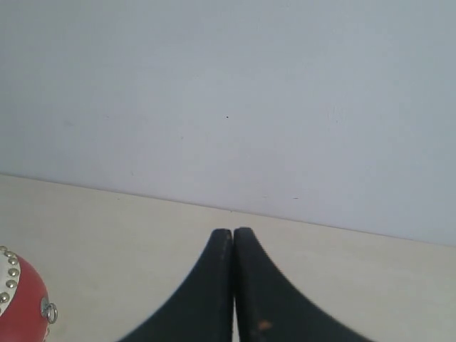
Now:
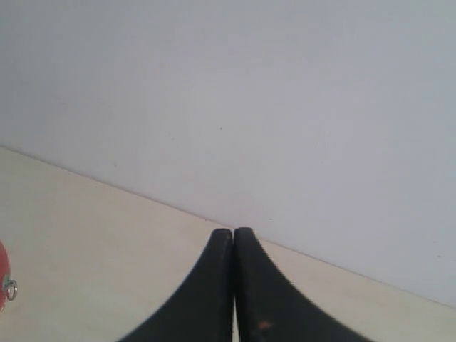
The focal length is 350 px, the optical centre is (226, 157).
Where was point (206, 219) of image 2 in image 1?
[231, 211]
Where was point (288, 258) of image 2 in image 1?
[321, 235]
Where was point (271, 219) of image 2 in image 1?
[296, 198]
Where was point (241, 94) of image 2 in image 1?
[240, 76]
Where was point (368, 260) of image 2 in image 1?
[406, 222]
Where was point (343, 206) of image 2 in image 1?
[368, 171]
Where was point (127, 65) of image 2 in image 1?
[121, 71]
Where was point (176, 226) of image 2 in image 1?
[202, 223]
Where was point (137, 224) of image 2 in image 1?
[164, 227]
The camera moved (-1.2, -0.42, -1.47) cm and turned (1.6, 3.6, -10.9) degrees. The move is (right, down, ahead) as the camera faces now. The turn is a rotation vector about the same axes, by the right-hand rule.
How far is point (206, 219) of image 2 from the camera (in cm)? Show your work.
Same point in image 1: (231, 211)
Lens distortion: small
With the camera's turn undone = (231, 211) rotated by (-1.6, -3.6, 10.9) degrees = (198, 219)
Shift in x = 198 - 206 = -8 px, too small to triangulate
Depth by eye ~ 55.1 cm
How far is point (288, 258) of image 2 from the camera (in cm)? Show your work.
Same point in image 1: (321, 235)
Lens distortion: small
With the camera's turn undone = (321, 235) rotated by (-1.6, -3.6, 10.9) degrees = (281, 259)
Shift in x = 281 - 288 = -7 px, too small to triangulate
Depth by eye ~ 51.6 cm
